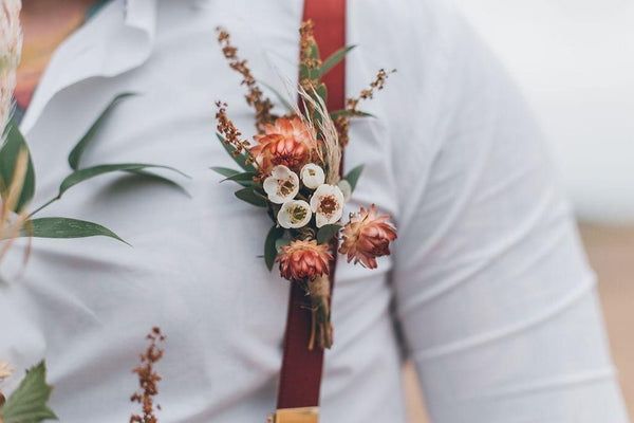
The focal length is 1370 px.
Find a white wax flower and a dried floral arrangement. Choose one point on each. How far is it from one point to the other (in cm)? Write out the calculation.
White wax flower: at (327, 204), depth: about 70.9 cm
Dried floral arrangement: at (304, 179), depth: about 70.6 cm
Gap in the image plane: about 1.7 cm
Depth gap = 70.9 - 70.6 = 0.3 cm
Total distance = sqrt(gap in the image plane^2 + depth gap^2) = sqrt(1.7^2 + 0.3^2) = 1.7 cm
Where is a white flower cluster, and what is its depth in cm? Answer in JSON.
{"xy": [309, 204], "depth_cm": 71.5}
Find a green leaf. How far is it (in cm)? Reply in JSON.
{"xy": [107, 169], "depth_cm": 75.1}
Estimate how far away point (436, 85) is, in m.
0.854
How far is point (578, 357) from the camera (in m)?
0.881
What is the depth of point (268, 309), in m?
0.776
